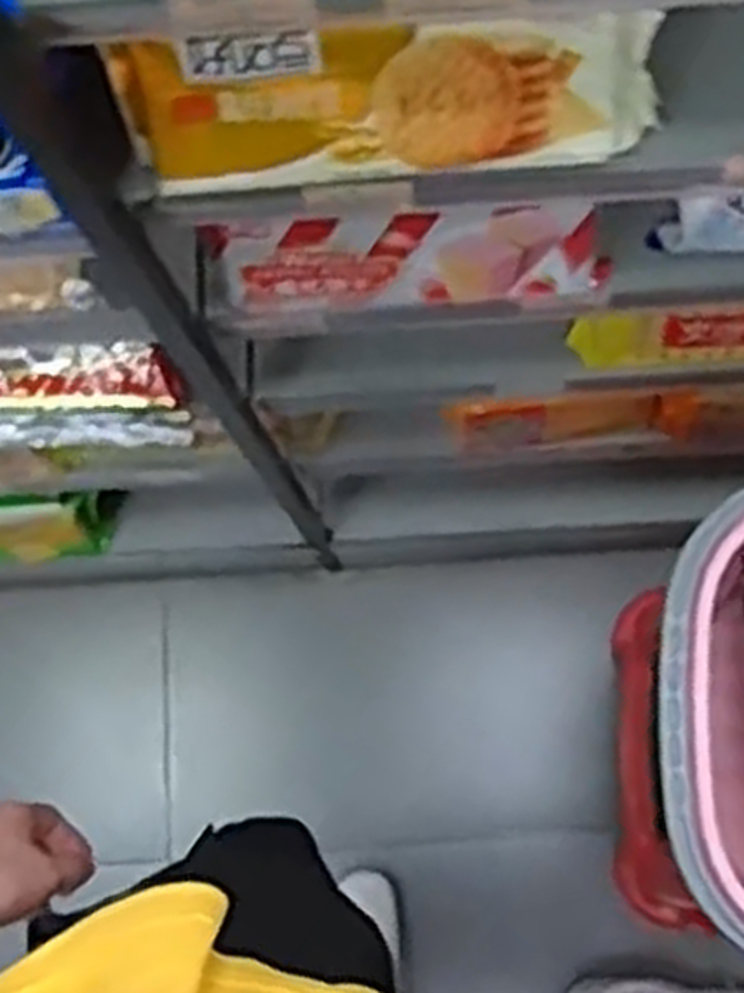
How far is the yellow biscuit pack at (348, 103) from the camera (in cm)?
65.0
